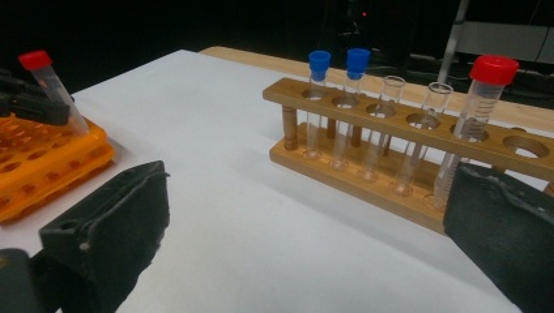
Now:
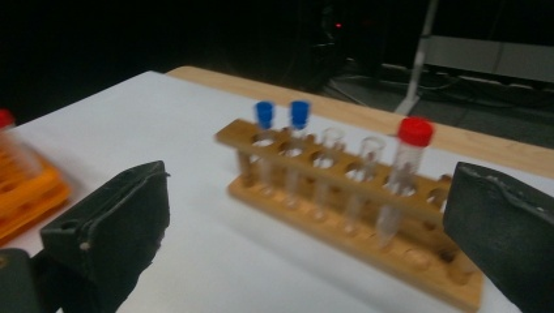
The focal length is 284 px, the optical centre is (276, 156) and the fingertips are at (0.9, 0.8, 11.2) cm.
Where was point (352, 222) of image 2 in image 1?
[404, 183]
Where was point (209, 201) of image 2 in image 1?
[250, 165]
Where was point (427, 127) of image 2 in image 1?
[511, 63]
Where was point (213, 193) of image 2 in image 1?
[254, 157]
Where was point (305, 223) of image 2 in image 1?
[353, 183]
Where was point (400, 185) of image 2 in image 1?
[470, 132]
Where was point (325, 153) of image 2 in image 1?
[382, 105]
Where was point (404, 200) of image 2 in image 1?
[476, 145]
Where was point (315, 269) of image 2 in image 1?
[366, 228]
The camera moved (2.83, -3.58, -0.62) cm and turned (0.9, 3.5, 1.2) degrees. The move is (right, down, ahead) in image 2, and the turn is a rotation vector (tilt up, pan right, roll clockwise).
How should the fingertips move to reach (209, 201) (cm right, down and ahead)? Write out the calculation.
Same point in image 1: (250, 165)
Lens distortion: small
With the camera's turn undone = (250, 165) rotated by (-0.9, -3.5, -1.2) degrees = (233, 170)
Shift in y = 170 - 201 = -31 px
Pixels from centre = 170 - 156 = 14 px
Depth = (focal length × move down - pixels from centre × move ahead) / shift = (284 × (-3.58) - 14 × (-0.62)) / (-31) = (-1016.72 - (-8.68)) / (-31) = -1008.04 / (-31) = 32.5 cm
Right of the camera = (x - centre x) × depth / focal length = (209 - 276) × 32.5 / 284 = -7.7 cm
Down from the camera = (y - centre y) × depth / focal length = (201 - 156) × 32.5 / 284 = 5.1 cm
From the fingertips = (right, down, depth) - fingertips = (-7.7, 5.1, 32.5) - (0.9, 0.8, 11.2) = (-8.6, 4.3, 21.3) cm
Between the fingers? no
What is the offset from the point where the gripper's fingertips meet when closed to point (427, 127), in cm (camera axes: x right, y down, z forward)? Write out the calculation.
Same point in image 1: (511, 63)
Lens distortion: small
With the camera's turn undone = (511, 63) rotated by (-0.9, -3.5, -1.2) degrees = (480, 68)
Shift in y = 68 - 127 = -59 px
Pixels from centre = 68 - 156 = -88 px
Depth = (focal length × move down - pixels from centre × move ahead) / shift = (284 × (-3.58) - (-88) × (-0.62)) / (-59) = (-1016.72 - 54.56) / (-59) = -1071.28 / (-59) = 18.2 cm
Right of the camera = (x - centre x) × depth / focal length = (427 - 276) × 18.2 / 284 = 9.7 cm
Down from the camera = (y - centre y) × depth / focal length = (127 - 156) × 18.2 / 284 = -1.9 cm
From the fingertips = (right, down, depth) - fingertips = (9.7, -1.9, 18.2) - (0.9, 0.8, 11.2) = (8.8, -2.7, 7.0) cm
Between the fingers? no
